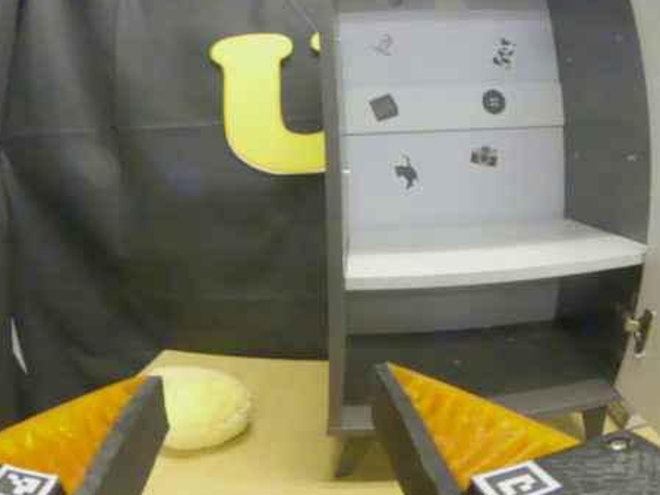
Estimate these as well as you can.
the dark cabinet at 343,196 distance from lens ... 46cm
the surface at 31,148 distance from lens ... 86cm
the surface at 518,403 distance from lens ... 52cm
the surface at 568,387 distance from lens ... 53cm
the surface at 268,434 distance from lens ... 70cm
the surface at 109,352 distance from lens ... 104cm
